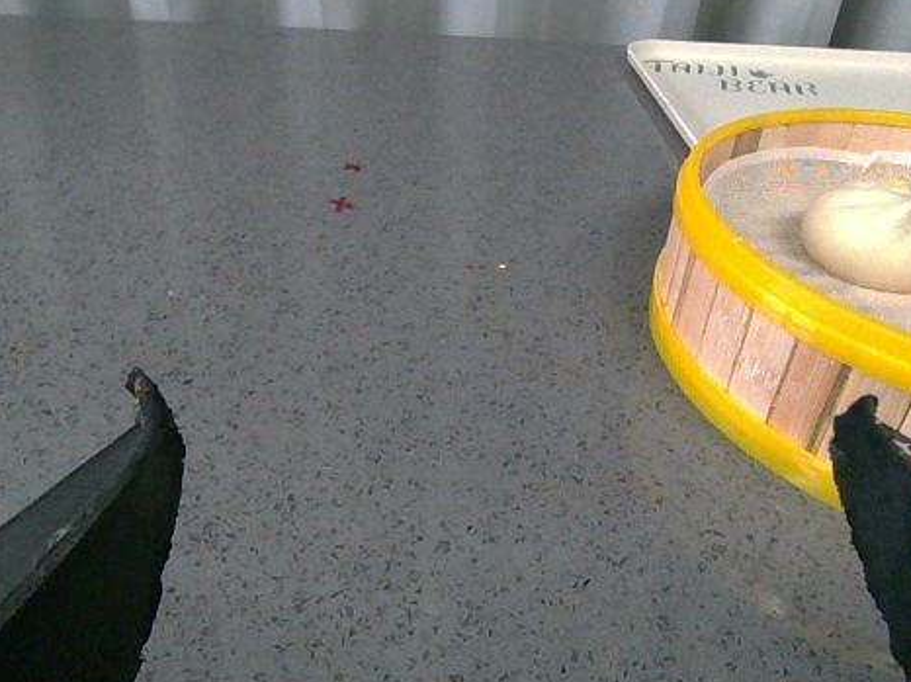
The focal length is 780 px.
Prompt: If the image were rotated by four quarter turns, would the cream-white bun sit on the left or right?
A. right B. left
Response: A

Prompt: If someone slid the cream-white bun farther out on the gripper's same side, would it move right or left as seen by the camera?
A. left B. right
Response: B

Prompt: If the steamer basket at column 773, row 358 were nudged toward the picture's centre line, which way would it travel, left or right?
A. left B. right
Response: A

